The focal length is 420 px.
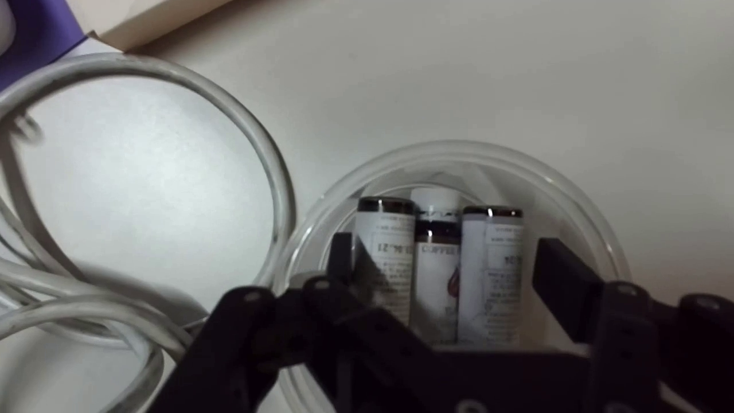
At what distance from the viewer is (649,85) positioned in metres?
0.216

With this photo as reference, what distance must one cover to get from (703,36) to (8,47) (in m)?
0.340

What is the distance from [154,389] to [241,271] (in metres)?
0.063

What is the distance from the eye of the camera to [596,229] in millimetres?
211

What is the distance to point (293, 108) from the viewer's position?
20.4 cm

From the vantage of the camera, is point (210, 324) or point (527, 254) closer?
point (210, 324)

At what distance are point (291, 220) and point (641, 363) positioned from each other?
15.3 centimetres

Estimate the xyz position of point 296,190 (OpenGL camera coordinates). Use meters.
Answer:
(-0.035, 0.009, -0.204)

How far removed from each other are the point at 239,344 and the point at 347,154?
5.02 inches

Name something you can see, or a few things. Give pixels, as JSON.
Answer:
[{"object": "coiled cable", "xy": [276, 171]}, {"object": "clear plastic container", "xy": [459, 148]}]

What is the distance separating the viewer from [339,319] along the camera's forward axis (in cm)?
9.9

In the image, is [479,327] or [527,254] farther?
[527,254]

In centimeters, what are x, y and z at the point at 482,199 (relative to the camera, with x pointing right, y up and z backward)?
(5.7, 0.5, -21.2)

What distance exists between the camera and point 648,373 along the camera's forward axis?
0.080 meters

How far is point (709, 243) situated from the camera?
0.218 m

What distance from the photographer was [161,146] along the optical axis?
201 mm

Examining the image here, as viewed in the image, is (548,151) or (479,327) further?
(548,151)

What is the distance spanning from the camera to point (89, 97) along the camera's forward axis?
7.82 inches
